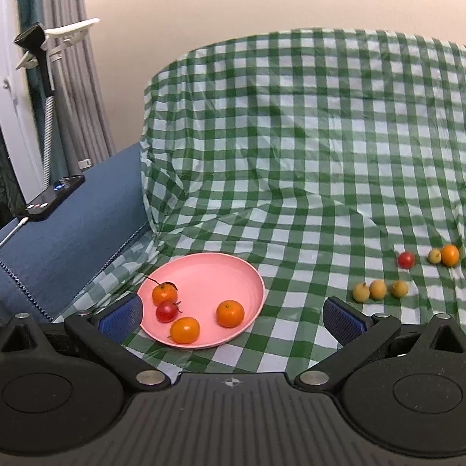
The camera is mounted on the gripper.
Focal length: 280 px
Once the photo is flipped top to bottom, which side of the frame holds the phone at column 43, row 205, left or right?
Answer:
Left.
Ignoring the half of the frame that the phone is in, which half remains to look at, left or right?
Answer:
Right.
